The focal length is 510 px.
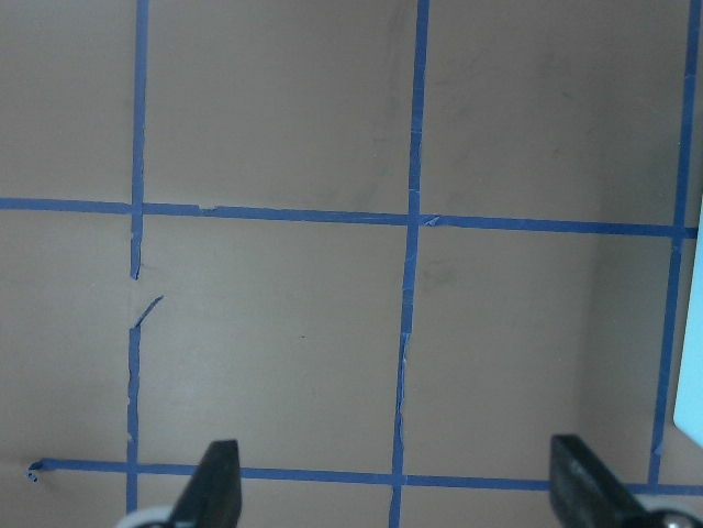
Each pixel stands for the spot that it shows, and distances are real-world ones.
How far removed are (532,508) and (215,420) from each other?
0.31m

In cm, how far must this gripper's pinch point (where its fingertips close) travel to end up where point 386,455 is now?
33.3

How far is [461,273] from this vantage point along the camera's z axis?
1.499 feet

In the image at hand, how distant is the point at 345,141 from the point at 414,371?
0.708 ft

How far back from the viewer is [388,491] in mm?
472

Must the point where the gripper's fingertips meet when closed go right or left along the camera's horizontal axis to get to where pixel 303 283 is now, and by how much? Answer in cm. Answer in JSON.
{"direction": "left", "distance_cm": 6.0}

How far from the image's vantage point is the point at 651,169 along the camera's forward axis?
0.45 m

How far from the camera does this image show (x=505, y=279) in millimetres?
457

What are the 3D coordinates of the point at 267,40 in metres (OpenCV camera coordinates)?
(-0.079, -0.191, 0.441)

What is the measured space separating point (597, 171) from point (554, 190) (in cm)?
4.2

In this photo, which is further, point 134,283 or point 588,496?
point 134,283

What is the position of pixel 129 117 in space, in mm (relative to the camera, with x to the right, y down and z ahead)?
(-202, -126, 446)

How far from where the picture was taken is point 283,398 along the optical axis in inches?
18.34

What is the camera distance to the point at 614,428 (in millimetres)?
468

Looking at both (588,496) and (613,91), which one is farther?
(613,91)

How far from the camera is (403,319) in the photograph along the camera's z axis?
46.0 centimetres

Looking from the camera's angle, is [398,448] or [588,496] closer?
[588,496]

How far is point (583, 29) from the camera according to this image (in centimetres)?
44.0

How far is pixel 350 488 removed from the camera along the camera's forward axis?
47.2cm

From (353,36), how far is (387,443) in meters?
0.37

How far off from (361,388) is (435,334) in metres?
0.08

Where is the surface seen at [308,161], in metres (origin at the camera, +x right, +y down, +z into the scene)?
(-0.044, -0.088, 0.449)

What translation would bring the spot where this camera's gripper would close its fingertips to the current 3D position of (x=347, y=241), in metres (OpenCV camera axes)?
(-0.020, -0.077, 0.295)

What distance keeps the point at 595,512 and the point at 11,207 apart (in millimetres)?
507

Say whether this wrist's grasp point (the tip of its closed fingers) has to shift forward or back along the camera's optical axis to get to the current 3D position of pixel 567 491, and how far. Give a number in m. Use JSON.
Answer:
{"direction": "back", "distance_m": 0.026}
